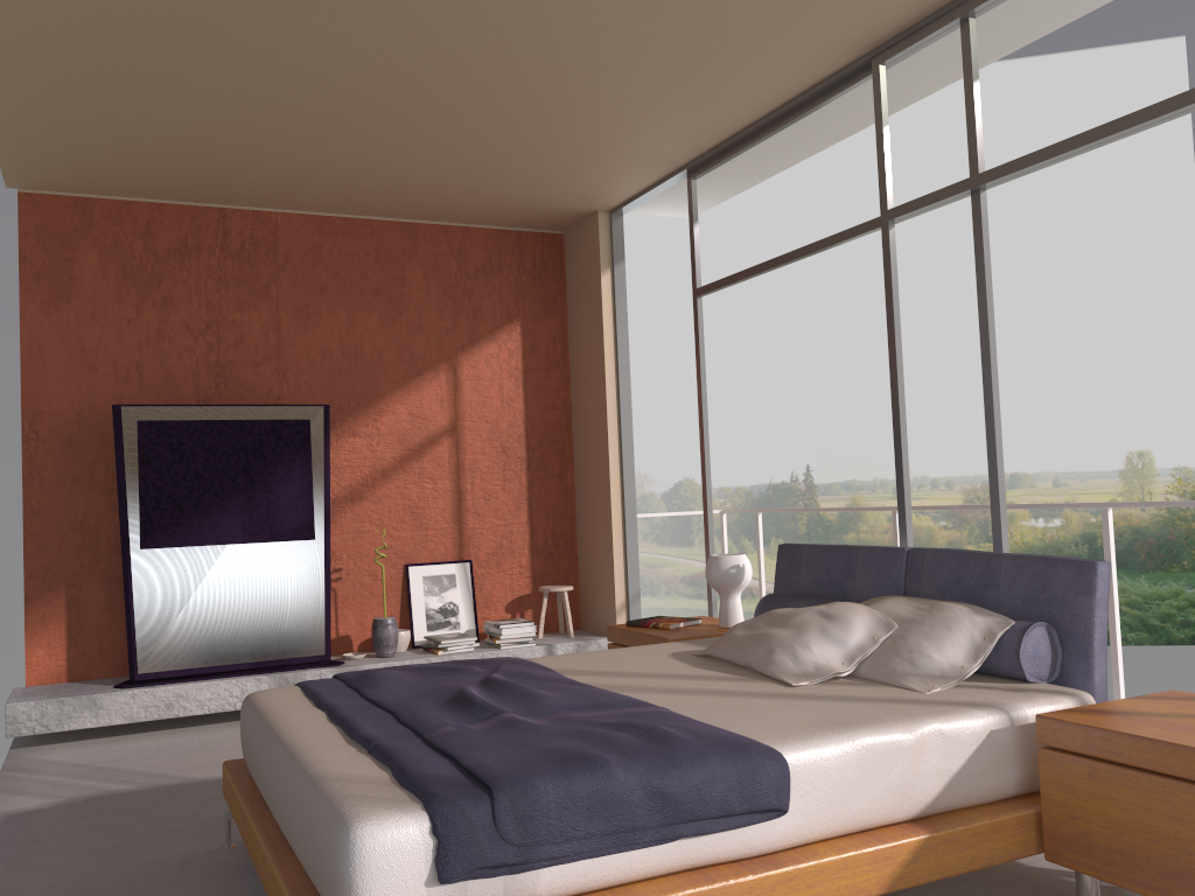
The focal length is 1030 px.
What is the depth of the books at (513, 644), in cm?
678.3
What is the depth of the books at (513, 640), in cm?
676.7
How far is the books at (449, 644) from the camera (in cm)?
663.4
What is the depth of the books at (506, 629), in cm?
678.8
